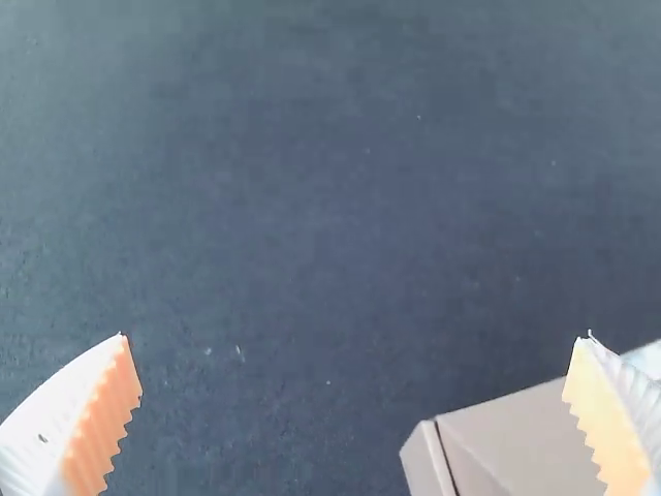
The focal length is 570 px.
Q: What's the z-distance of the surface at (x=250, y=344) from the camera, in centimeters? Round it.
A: 36 centimeters
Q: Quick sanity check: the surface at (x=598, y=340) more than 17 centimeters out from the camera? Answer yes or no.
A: yes
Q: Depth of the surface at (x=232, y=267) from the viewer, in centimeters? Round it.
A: 39 centimeters
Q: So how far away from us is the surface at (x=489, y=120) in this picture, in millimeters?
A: 477 millimeters
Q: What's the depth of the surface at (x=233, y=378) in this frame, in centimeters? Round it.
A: 35 centimeters
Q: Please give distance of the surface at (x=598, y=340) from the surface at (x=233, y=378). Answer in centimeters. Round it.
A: 26 centimeters
